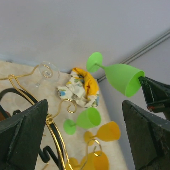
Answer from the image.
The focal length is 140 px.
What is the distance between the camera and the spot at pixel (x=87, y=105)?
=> 29.9 inches
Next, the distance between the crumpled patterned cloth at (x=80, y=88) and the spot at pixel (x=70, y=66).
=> 6.7 inches
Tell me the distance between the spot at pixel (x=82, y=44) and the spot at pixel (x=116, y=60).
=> 12.8 inches
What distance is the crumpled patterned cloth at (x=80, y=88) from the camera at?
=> 29.5 inches
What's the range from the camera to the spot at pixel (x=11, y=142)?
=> 3.1 inches
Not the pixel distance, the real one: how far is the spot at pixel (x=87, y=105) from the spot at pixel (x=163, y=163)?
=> 27.2 inches
